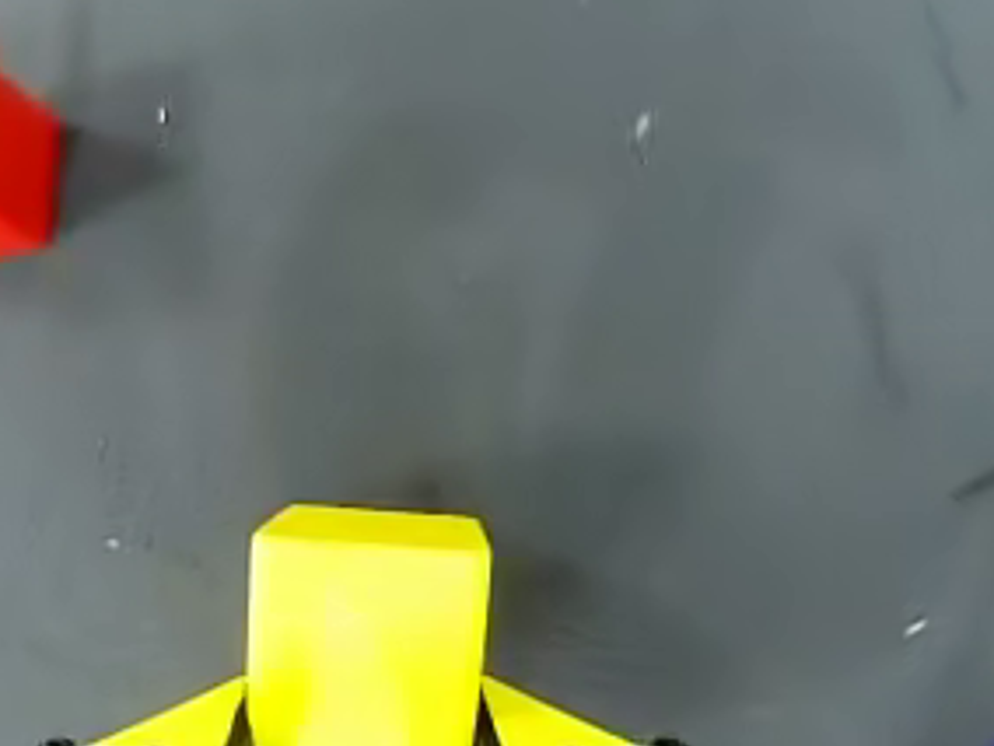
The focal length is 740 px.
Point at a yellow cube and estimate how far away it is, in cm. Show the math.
Pixel: (372, 600)
Endpoints: (250, 629), (480, 646)
Apparent span = sqrt((480 - 250)**2 + (646 - 629)**2) = 231 px
Real span ~ 3.0 cm
Depth = focal length * real span / apparent span = 740 * 3.0 / 231 = 9.6 cm
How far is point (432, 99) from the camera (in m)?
0.13
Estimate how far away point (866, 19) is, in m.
0.12
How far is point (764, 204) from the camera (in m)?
0.12
